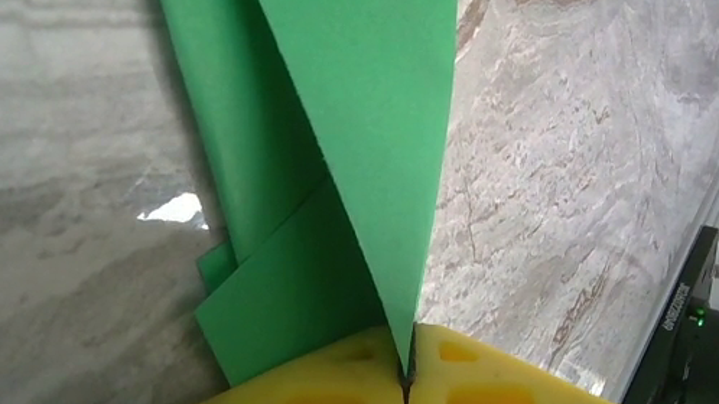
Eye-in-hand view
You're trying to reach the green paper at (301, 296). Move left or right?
Left
